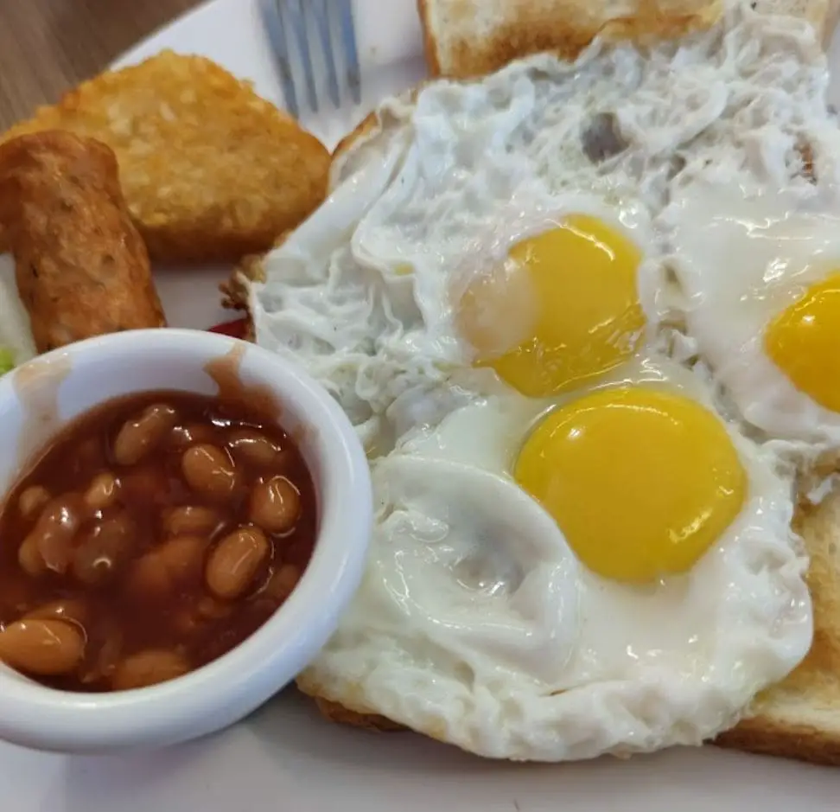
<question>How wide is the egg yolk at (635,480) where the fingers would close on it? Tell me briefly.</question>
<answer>Around 1.6 in across.</answer>
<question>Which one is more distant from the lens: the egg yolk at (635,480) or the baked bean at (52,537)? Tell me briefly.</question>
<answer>The egg yolk.</answer>
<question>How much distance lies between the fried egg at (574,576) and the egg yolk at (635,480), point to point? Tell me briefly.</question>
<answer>My estimate is 0.9 in.</answer>
